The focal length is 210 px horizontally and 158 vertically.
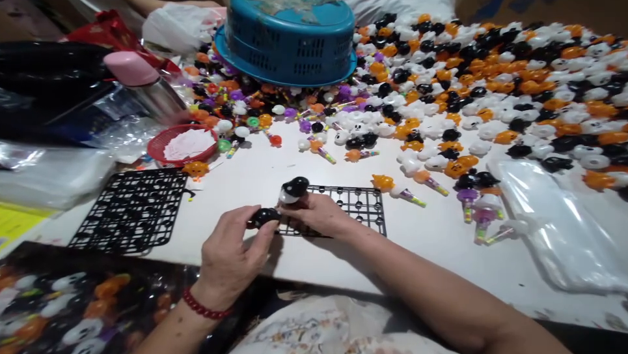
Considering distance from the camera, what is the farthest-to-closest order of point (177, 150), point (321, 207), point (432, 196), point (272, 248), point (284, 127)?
point (284, 127)
point (177, 150)
point (432, 196)
point (272, 248)
point (321, 207)

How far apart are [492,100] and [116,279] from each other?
3.542ft

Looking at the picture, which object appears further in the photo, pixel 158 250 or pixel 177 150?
pixel 177 150

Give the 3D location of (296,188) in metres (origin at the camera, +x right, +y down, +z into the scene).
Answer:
(-0.026, 0.022, 0.312)

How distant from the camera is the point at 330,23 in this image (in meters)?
0.402

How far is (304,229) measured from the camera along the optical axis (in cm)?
38.3

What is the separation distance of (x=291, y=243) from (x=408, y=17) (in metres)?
0.899

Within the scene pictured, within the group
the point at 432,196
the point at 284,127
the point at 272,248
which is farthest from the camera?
the point at 284,127

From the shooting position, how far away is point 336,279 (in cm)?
34.3

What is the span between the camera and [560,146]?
1.575 ft

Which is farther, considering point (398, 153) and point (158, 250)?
point (398, 153)

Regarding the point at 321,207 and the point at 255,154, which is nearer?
the point at 321,207

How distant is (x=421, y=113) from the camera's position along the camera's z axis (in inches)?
21.10

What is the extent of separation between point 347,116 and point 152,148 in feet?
1.509

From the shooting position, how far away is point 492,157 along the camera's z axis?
482 millimetres

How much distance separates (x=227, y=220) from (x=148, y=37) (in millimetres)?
747

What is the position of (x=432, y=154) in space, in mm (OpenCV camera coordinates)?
(271, -72, 465)

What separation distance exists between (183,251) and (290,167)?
10.69 inches

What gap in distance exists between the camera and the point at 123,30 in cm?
43.4

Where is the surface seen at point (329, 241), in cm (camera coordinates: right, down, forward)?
(2.6, 14.6, 36.9)

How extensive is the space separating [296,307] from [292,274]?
65mm

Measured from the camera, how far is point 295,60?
436 mm

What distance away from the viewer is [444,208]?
0.413 m
